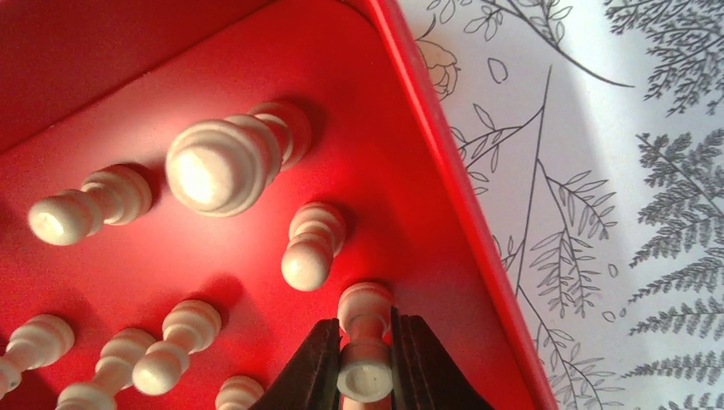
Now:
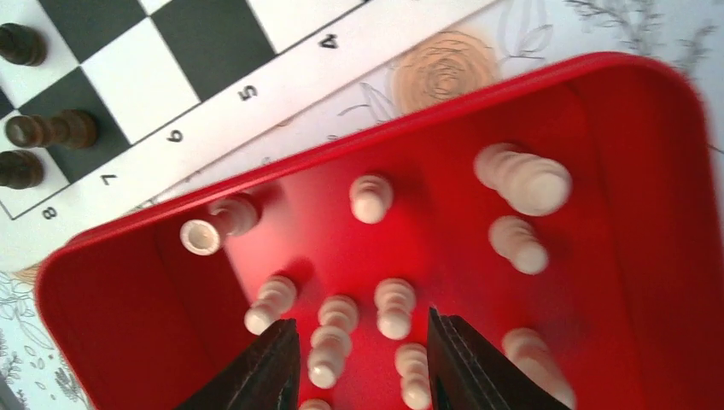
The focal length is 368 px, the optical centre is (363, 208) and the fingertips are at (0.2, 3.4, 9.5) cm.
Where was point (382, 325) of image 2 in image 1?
[138, 380]
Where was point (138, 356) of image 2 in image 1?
out of view
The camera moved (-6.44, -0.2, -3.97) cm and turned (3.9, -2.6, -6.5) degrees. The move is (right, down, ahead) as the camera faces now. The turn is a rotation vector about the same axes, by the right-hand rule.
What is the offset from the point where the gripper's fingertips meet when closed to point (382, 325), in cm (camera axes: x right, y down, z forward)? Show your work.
Match in image 1: (138, 380)
Lens distortion: small
With the camera's turn undone = (138, 380) rotated by (-3.9, 2.6, 6.5) degrees = (134, 380)
Parallax in x = 134 − 382 = -248 px
Pixels from centre = 134 − 363 = -229 px
Depth = (focal length × move right − pixels from centre × move ahead) / parallax = (368 × (-6.44) − (-229) × (-3.97)) / (-248) = (-2369.92 − 909.13) / (-248) = -3279.05 / (-248) = 13.2 cm
Right of the camera = (x − centre x) × depth / focal length = (382 − 363) × 13.2 / 368 = 0.7 cm
Down from the camera = (y − centre y) × depth / focal length = (325 − 208) × 13.2 / 368 = 4.2 cm
From the fingertips = (right, down, depth) − fingertips = (0.7, 4.2, 13.2) − (0.2, 3.4, 9.5) = (0.5, 0.8, 3.7) cm
Would the fingertips close on that exact spot? no
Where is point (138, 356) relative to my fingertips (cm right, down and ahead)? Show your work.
Match in image 1: out of view, so can't triangulate
Estimated depth ≈ 13.8 cm
Right of the camera ≈ -8.6 cm
Down from the camera ≈ 5.6 cm
From the fingertips = (right, down, depth) − fingertips = (-8.6, 5.6, 13.8) − (0.2, 3.4, 9.5) = (-8.8, 2.2, 4.3) cm
Would the fingertips close on that exact spot? no
